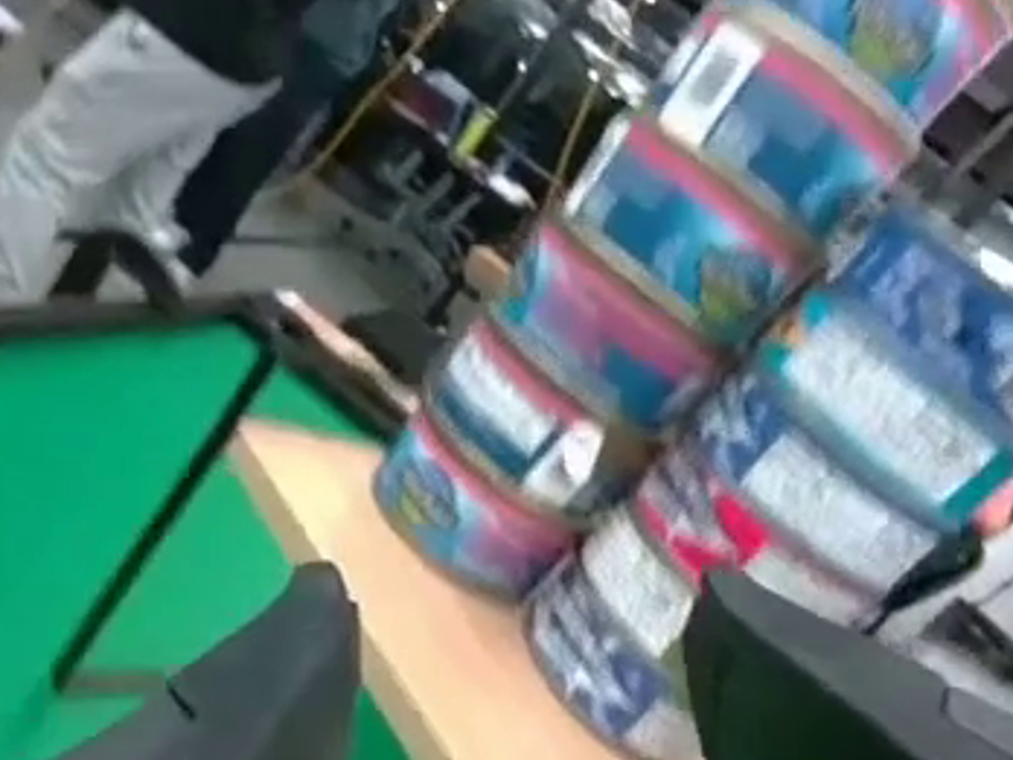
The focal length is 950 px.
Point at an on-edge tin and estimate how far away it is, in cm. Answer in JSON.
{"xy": [475, 531], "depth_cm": 33.5}
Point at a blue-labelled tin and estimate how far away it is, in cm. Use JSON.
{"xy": [994, 345], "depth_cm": 25.1}
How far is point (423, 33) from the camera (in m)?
4.432
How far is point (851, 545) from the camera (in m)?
0.279
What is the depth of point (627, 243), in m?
0.299
